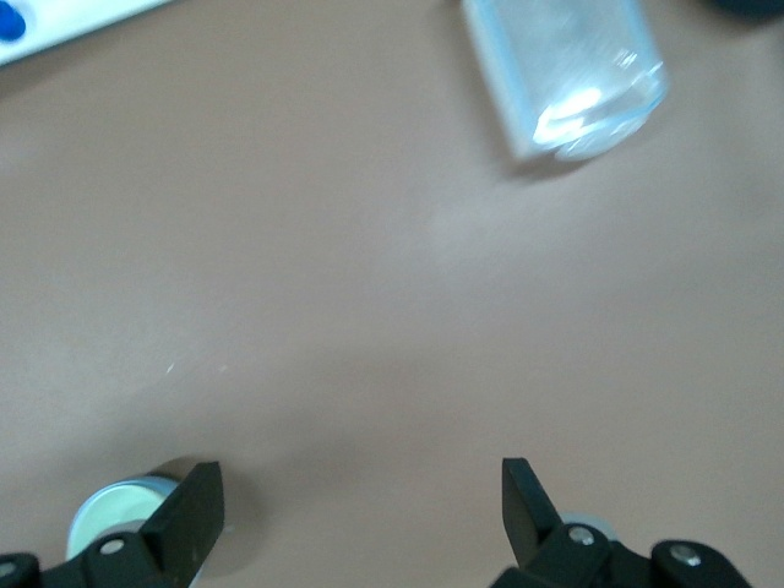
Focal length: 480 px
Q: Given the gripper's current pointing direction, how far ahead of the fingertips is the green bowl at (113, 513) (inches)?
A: 11.4
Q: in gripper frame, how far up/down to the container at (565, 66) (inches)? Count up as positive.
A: 9.4
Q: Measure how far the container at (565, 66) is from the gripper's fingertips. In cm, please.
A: 42.2
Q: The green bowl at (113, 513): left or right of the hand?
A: left
